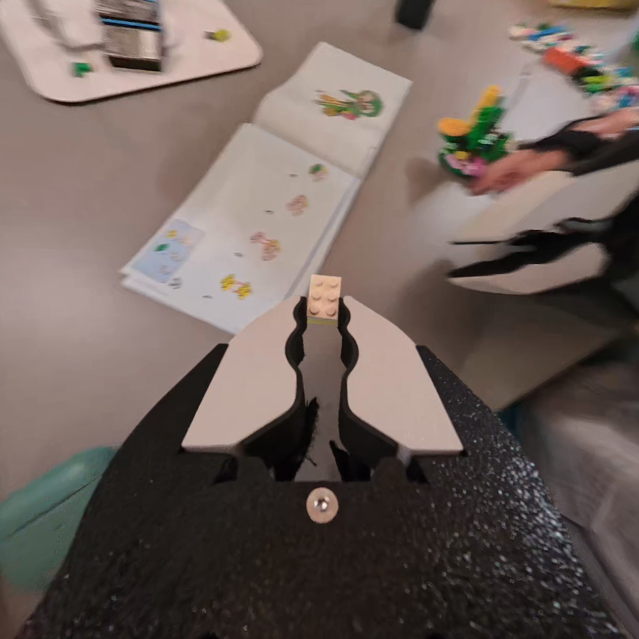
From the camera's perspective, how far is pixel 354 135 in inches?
10.97

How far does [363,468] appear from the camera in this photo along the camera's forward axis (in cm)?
18.5

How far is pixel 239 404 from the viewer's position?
7.3cm

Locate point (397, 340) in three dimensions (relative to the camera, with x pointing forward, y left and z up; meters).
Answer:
(0.097, -0.028, -0.008)

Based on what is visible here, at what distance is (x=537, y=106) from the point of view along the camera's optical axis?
37.5cm

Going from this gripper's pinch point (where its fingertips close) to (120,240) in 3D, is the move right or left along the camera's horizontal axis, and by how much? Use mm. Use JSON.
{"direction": "left", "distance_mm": 157}

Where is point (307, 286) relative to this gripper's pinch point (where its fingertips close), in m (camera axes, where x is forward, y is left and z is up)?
(0.081, 0.011, 0.018)

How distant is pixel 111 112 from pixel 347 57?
284 millimetres

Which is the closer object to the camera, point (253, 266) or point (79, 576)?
point (79, 576)

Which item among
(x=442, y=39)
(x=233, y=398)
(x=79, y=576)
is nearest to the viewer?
(x=79, y=576)

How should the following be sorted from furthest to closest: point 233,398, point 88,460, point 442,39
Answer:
point 442,39, point 88,460, point 233,398

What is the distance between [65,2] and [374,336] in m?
0.481

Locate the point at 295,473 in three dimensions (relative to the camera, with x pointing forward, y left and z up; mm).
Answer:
(177, 16, -102)

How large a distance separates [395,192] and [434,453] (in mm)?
274

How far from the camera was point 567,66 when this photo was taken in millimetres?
418

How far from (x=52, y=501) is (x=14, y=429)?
6.6cm

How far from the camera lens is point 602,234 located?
6.46 inches

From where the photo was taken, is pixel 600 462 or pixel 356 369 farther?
pixel 600 462

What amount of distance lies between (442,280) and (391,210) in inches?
3.39

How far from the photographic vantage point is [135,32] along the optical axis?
26.3 centimetres

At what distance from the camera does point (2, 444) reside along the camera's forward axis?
15.7 cm

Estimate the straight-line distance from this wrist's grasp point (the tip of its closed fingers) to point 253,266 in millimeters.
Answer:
102

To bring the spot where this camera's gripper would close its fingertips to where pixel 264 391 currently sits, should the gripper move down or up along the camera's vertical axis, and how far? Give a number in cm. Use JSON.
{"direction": "down", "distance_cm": 3.0}

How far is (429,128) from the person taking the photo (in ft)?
1.051

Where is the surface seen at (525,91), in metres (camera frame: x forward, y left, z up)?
(0.383, -0.293, 0.325)

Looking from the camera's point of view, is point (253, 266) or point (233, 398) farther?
point (253, 266)

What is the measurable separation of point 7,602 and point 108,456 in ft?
0.264
